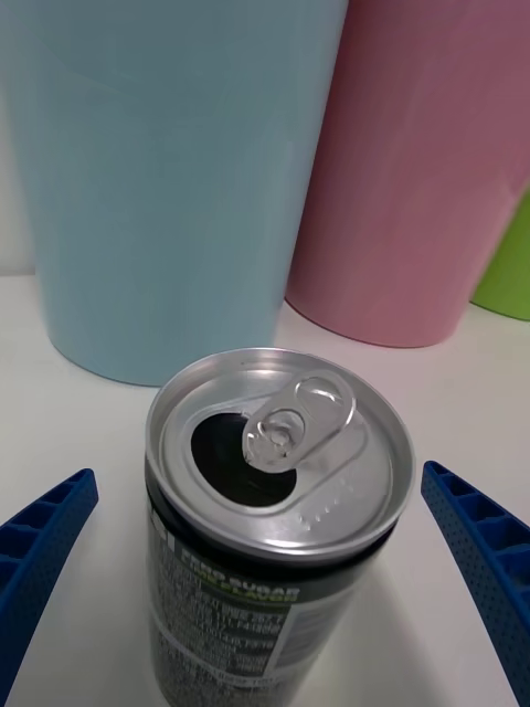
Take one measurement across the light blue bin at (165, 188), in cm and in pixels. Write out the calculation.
Actual size ≈ 13.4 cm
Edges: (24, 192), (305, 192)
Size in the image = 305 - 24 = 281 px
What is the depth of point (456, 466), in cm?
22.5
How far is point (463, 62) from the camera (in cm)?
20.6
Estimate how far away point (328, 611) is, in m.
0.084
